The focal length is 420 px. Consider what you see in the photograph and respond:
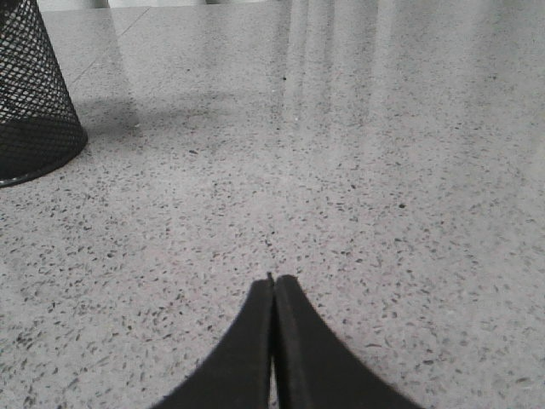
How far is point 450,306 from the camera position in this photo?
0.16 m

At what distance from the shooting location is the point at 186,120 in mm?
292

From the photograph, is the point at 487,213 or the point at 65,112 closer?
the point at 487,213

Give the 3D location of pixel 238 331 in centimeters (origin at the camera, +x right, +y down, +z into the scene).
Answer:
(-0.8, 2.8, 8.5)

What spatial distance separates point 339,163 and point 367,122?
5.4cm

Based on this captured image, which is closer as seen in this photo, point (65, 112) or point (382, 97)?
point (65, 112)

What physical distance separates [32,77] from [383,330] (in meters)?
0.23

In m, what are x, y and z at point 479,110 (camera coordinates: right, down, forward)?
(0.136, -0.057, 0.280)

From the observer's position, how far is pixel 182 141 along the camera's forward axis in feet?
0.88

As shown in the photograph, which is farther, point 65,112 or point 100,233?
point 65,112

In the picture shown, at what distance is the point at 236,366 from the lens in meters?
0.07

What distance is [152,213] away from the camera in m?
0.21

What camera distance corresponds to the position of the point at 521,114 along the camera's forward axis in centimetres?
27.3

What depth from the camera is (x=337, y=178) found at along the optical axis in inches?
8.95

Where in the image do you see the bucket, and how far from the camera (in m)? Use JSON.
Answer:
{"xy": [32, 103], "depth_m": 0.240}

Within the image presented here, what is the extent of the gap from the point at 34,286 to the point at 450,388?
0.16 metres

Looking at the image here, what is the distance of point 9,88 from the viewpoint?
0.751 ft

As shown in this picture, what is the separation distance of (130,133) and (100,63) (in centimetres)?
15.5
